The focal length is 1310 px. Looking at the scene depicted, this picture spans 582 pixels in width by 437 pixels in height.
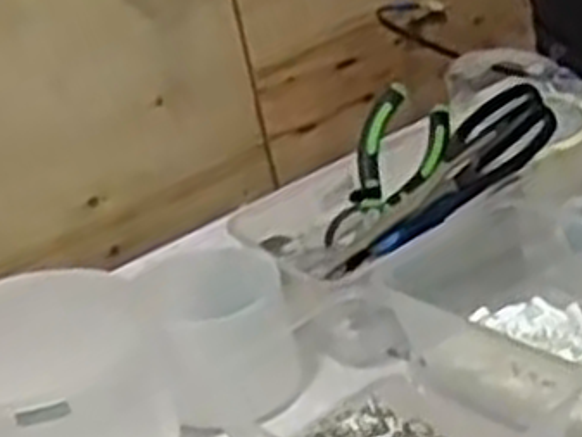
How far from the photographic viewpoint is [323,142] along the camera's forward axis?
1.17 m

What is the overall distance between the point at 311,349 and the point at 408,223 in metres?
0.10

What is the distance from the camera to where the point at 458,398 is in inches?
28.18

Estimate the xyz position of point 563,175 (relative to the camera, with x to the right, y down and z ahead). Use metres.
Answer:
(0.169, -0.028, 0.810)

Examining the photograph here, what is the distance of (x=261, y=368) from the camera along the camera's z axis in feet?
2.46

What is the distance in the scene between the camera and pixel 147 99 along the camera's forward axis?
1.07 meters

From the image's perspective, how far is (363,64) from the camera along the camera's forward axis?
1191 millimetres

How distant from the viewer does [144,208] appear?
1.09 meters

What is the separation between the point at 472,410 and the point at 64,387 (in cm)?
21.4

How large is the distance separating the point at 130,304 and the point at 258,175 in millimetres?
428

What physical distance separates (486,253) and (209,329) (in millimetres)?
171

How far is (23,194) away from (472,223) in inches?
15.17

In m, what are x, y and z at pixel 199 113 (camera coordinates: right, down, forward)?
(-0.071, -0.084, 1.102)

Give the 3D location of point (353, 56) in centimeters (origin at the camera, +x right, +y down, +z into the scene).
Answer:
(5.4, -13.8, 114.3)

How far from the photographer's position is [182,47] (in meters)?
1.08

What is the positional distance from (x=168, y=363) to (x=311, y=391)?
82 millimetres

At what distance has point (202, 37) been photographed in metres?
1.08

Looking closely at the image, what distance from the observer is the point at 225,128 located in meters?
1.12
